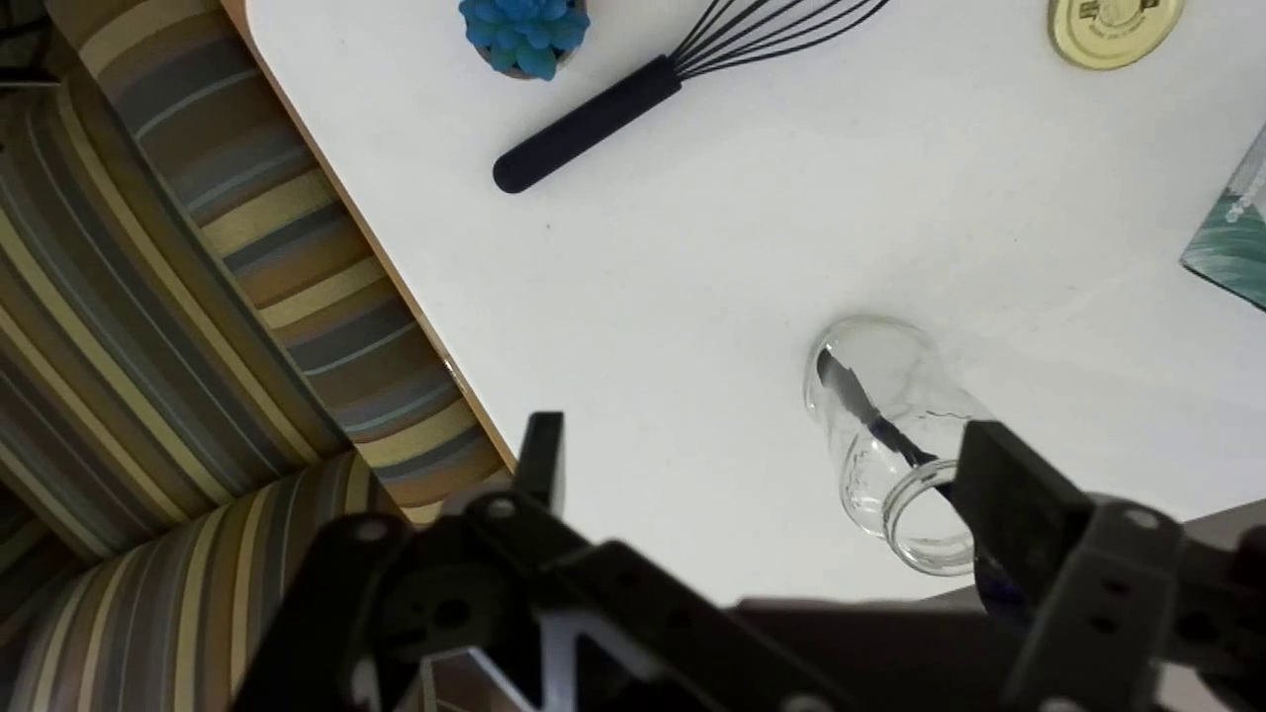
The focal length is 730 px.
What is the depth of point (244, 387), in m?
0.782
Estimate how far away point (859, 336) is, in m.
0.463
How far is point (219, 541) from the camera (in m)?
0.776
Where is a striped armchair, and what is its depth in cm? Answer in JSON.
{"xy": [234, 406], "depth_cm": 79.2}
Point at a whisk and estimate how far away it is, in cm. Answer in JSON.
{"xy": [749, 33], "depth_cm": 41.2}
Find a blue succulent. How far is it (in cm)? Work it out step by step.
Pixel: (520, 41)
Endpoints: (468, 40), (582, 40)
Apparent size = 582 - 468 = 114 px
True size: about 5.6 cm
Depth = focal length * true size / apparent size = 730 * 5.6 / 114 = 35.9 cm
